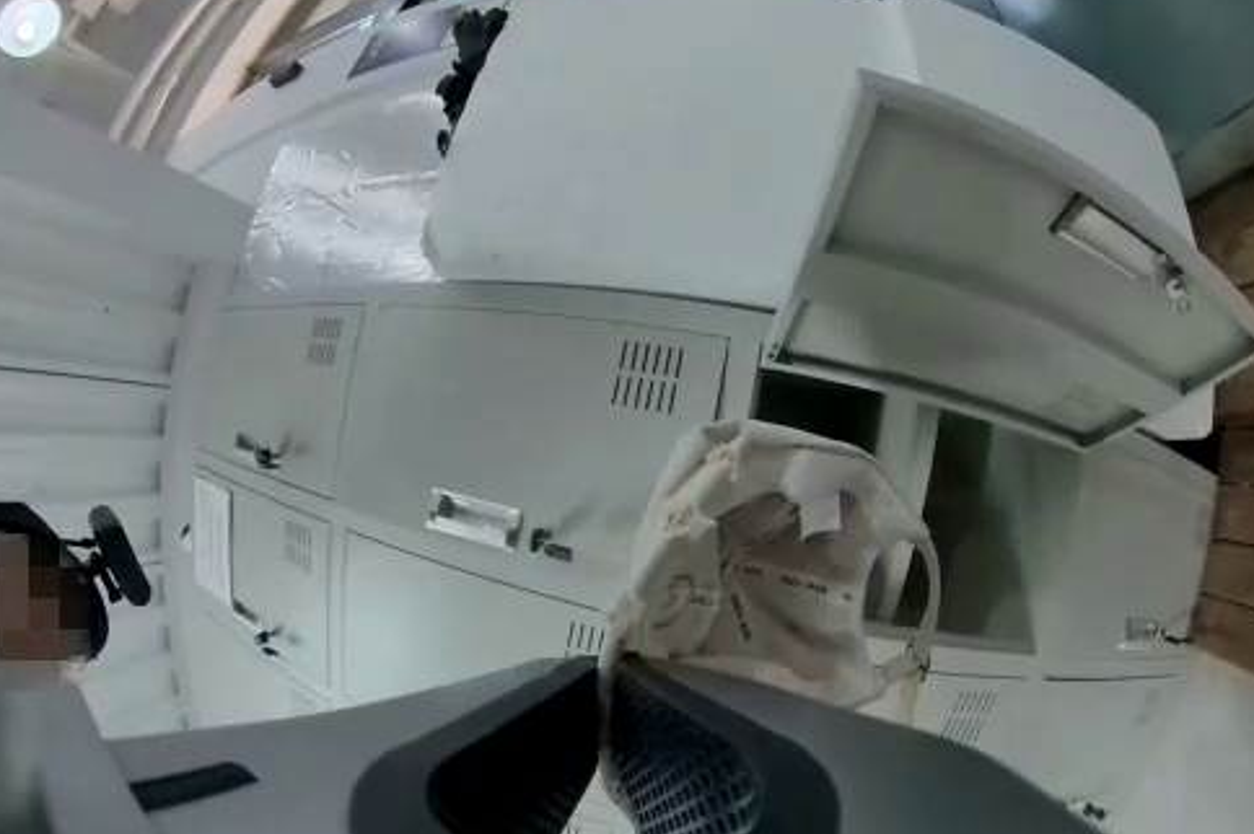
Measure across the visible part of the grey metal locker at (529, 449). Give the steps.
True size ~ 24.3 cm
Edges: (519, 550), (543, 316)
Apparent size = sqrt((543 - 519)**2 + (550 - 316)**2) = 235 px
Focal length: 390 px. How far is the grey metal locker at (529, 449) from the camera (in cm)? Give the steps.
Depth = focal length * true size / apparent size = 390 * 24.3 / 235 = 40.3 cm
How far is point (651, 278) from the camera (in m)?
0.353
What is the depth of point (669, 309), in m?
0.369
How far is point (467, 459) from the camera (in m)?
0.403
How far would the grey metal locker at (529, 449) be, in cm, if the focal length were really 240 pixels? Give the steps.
Depth = focal length * true size / apparent size = 240 * 24.3 / 235 = 24.8 cm
